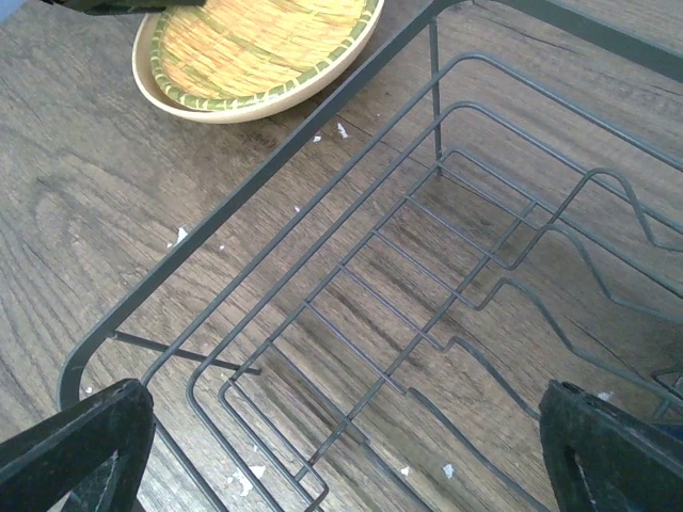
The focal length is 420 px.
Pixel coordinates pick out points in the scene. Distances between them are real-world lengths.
**How far is the spot at pixel (188,194) to the spot at pixel (328,46)? Reply in plain English.**
The vector from the spot at pixel (188,194) to the spot at pixel (328,46) has a length of 14.7cm.

**How far is the spot at pixel (533,157) to the spot at pixel (126,236)? Reply in plain English.**
The vector from the spot at pixel (533,157) to the spot at pixel (126,236) has a length of 29.2cm.

**How far is the spot at pixel (609,308) to the spot at pixel (608,335)? Reply in plain English.**
The vector from the spot at pixel (609,308) to the spot at pixel (608,335) has a length of 1.5cm.

**I want to know how far the spot at pixel (608,335) is from the camera. Reply in plain English.**
Relative to the camera, the spot at pixel (608,335) sits at a depth of 23.0cm.

**what is distance of the spot at pixel (188,194) to the camera
Reply in plain English.**
Along the camera's viewing axis, the spot at pixel (188,194) is 31.0cm out.

**Report the depth value at the spot at pixel (126,236). Reply in plain English.**
The camera depth at the spot at pixel (126,236) is 30.6cm.

